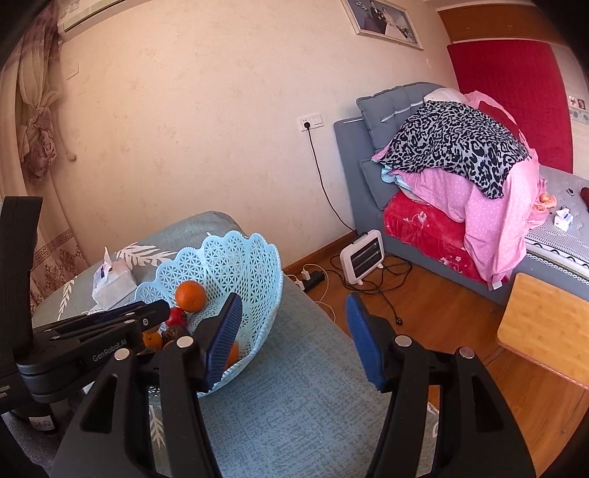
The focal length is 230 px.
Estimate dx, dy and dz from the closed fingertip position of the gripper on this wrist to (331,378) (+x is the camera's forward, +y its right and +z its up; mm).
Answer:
(14, 28, -64)

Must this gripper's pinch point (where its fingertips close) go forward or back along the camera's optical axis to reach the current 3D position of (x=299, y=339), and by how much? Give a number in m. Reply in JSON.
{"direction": "forward", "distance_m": 0.056}

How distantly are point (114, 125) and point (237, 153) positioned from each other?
721mm

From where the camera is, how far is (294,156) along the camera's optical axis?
4.230ft

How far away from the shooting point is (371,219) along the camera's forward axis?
144.2cm

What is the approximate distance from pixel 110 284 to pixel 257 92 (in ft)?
3.931

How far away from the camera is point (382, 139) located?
1.264 metres

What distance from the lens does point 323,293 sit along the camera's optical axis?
1.309 m

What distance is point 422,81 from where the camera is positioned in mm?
1595

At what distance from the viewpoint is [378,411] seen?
109 mm

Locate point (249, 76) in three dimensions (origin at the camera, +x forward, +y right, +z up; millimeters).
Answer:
(1010, -239, 926)

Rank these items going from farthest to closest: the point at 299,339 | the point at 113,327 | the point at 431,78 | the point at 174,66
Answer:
the point at 431,78
the point at 174,66
the point at 299,339
the point at 113,327

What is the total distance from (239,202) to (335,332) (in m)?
1.126

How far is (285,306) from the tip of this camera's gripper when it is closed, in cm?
10.5

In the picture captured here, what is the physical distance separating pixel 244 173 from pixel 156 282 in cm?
102.2

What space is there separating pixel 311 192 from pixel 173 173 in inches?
32.87

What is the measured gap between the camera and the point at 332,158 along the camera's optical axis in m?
1.408

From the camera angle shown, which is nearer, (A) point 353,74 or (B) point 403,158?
(B) point 403,158

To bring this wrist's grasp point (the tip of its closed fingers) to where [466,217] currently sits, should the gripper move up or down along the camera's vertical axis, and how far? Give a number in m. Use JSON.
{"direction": "up", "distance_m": 0.142}

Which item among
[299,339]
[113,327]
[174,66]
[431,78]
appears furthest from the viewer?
[431,78]

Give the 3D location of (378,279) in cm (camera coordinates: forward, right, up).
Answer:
(126.2, 51.7, -22.3)

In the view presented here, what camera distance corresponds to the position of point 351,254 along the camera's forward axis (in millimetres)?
1209

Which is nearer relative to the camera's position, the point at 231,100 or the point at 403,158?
the point at 231,100

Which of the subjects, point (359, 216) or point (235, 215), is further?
point (359, 216)

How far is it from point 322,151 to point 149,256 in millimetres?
1210

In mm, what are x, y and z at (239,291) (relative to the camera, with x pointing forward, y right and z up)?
(258, -62, -59)

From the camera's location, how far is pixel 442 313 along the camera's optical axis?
0.901 m
